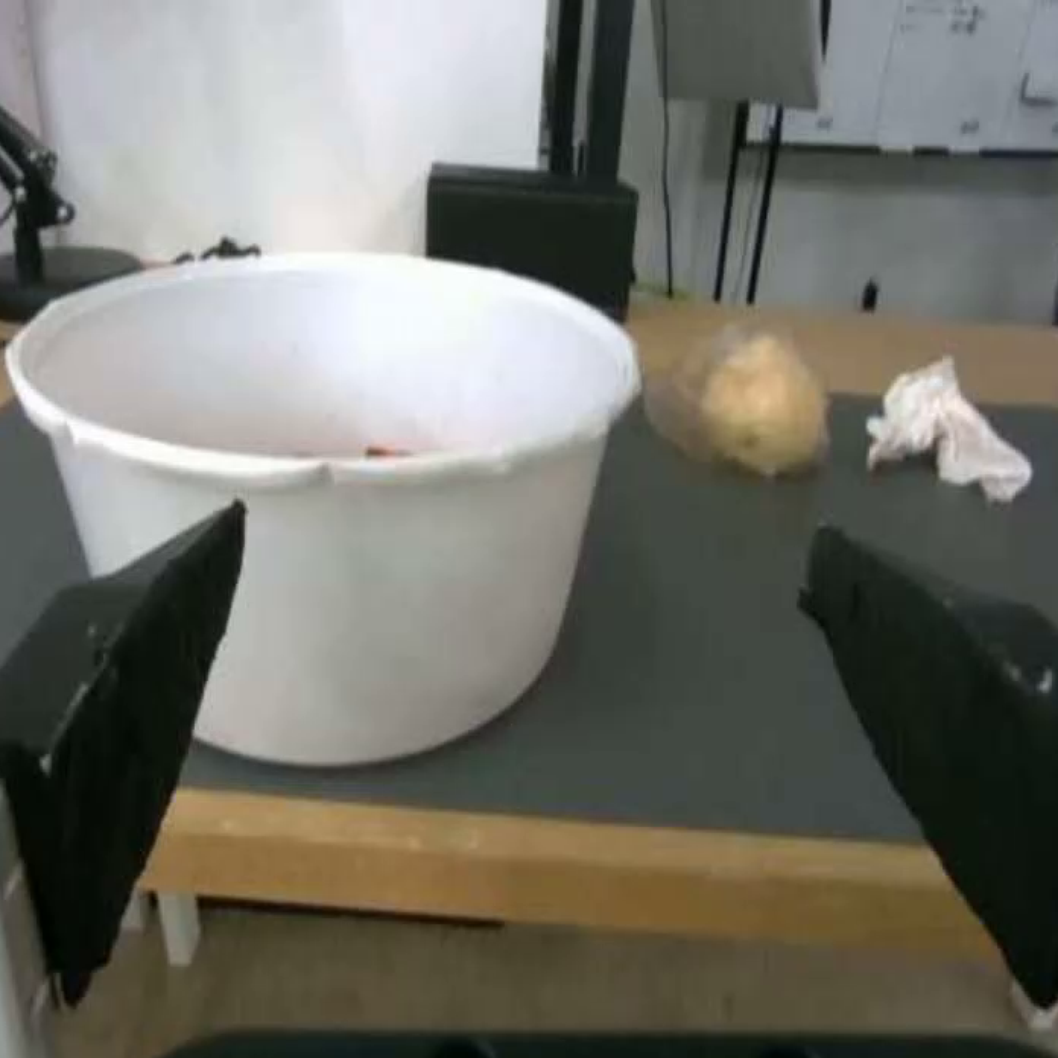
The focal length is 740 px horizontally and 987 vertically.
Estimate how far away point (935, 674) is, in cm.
9.5
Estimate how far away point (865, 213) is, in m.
3.06
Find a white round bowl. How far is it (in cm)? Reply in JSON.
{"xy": [339, 485], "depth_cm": 19.6}
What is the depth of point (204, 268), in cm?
35.5
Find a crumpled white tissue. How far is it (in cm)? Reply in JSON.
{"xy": [943, 427], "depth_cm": 46.2}
